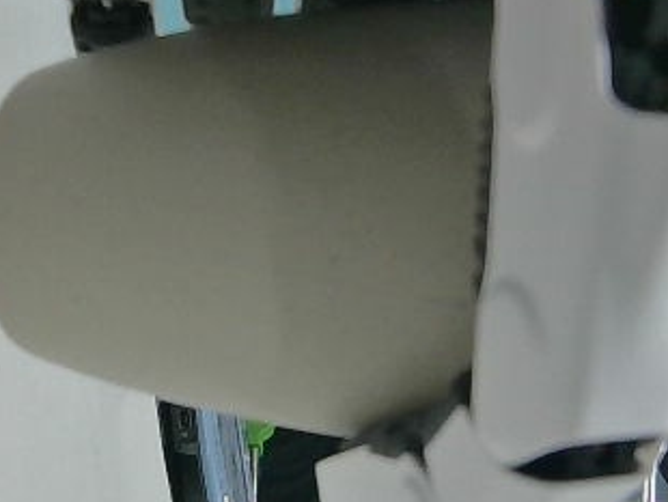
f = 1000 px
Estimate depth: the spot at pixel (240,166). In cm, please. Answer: 12 cm
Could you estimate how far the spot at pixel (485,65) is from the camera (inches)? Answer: 4 in
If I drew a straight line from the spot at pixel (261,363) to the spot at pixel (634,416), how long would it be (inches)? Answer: 2 in
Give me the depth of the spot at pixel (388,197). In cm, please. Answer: 11 cm
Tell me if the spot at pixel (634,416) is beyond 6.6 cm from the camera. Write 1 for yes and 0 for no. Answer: 1
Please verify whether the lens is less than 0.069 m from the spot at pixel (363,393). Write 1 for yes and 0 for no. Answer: 0
